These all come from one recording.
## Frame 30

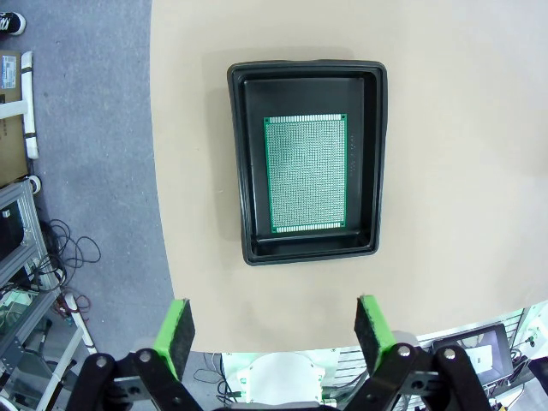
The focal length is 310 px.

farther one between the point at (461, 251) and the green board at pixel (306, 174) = point at (461, 251)
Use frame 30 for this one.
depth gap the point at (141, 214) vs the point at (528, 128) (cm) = 93.5
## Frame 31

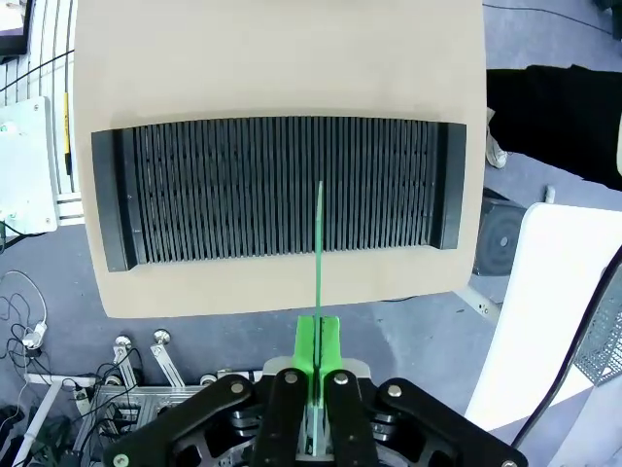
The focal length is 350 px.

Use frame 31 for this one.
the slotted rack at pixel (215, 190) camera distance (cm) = 41.8
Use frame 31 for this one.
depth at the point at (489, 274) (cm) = 116.5
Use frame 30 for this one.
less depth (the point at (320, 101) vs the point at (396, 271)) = point at (320, 101)
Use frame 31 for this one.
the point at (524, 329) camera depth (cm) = 64.6
